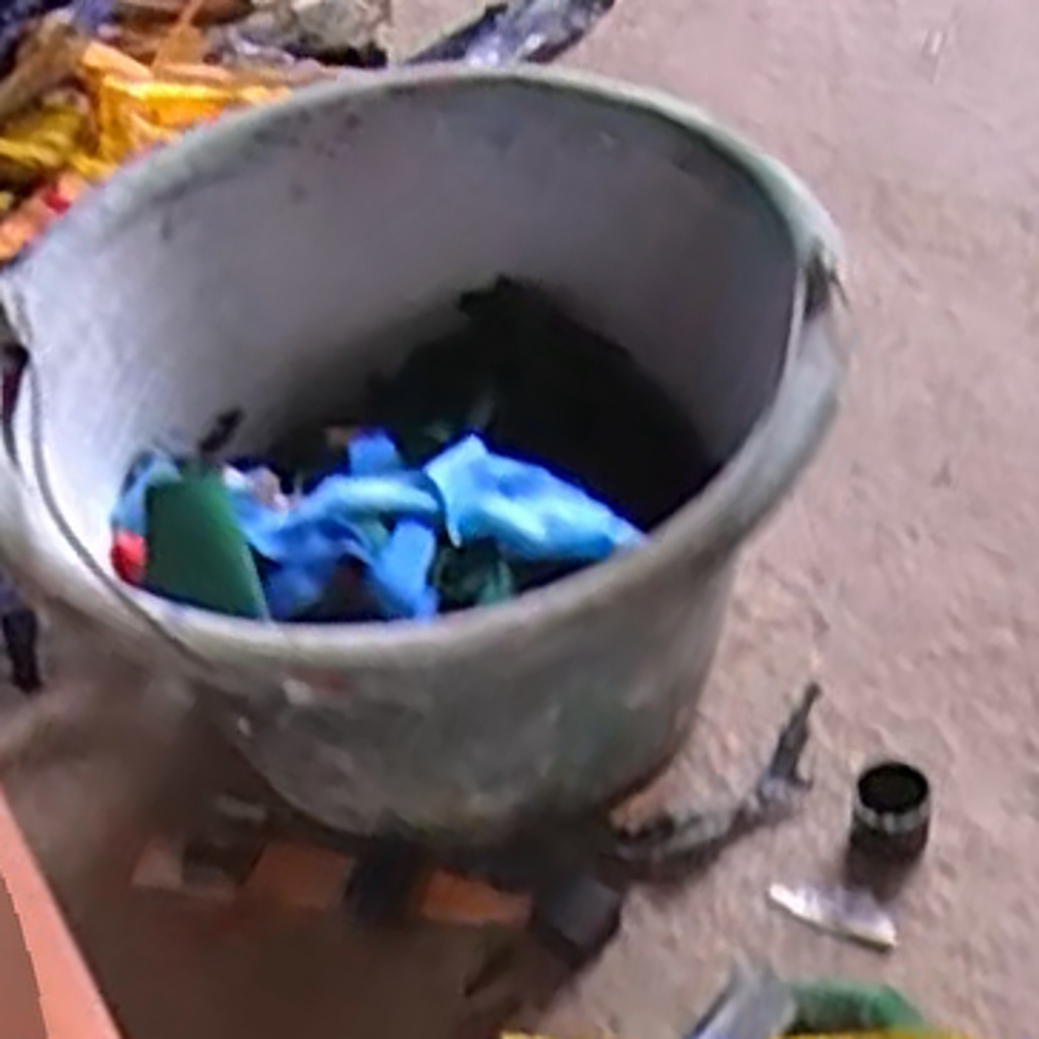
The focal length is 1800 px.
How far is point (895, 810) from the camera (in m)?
0.535
